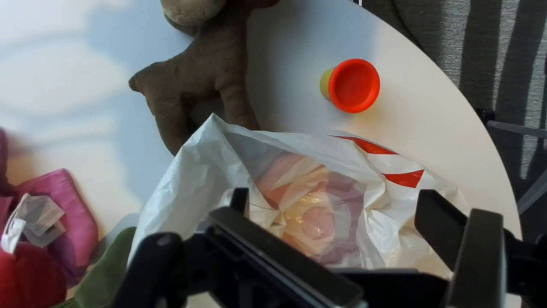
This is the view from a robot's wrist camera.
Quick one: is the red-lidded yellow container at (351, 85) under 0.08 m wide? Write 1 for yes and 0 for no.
1

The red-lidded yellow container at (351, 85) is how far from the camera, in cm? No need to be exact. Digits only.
31

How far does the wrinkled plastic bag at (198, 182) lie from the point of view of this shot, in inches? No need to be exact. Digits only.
11

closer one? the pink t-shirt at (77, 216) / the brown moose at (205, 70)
brown moose

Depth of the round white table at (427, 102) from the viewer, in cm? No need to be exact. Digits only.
38

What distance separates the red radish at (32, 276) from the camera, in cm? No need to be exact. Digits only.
27

